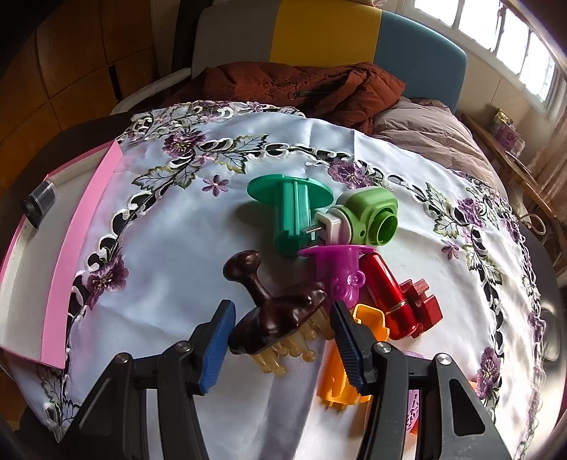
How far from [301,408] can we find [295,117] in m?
0.376

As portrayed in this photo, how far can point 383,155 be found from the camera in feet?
0.901

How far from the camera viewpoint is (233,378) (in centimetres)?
12.2

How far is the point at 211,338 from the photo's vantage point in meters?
0.081

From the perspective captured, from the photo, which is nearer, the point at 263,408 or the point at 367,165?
the point at 263,408

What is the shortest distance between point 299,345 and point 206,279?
0.090 meters

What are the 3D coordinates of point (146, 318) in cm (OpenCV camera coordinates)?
(-10.1, 5.3, 13.4)

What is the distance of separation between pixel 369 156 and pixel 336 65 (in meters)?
0.610

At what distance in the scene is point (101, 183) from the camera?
0.193 m

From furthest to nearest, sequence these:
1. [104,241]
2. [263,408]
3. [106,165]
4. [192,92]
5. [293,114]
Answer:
[192,92]
[293,114]
[106,165]
[104,241]
[263,408]

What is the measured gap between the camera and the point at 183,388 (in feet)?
0.175

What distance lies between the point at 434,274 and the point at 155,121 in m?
0.464

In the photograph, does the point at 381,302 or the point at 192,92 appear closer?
the point at 381,302

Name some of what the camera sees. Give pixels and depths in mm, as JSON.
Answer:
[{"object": "red cylinder", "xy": [386, 294], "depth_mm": 146}, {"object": "brown jacket", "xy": [301, 88], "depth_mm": 453}, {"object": "white flowered tablecloth", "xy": [184, 269], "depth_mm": 160}, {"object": "dark red wooden block", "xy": [421, 304], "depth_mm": 134}, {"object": "dark brown massage brush", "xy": [276, 319], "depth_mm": 94}, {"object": "purple cup", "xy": [339, 269], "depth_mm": 137}]

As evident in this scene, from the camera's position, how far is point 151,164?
0.228 metres

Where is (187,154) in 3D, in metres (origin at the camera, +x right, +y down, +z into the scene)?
(-0.121, -0.119, 0.242)

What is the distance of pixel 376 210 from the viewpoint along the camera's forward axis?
5.91 inches

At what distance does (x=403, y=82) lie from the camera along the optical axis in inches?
18.31
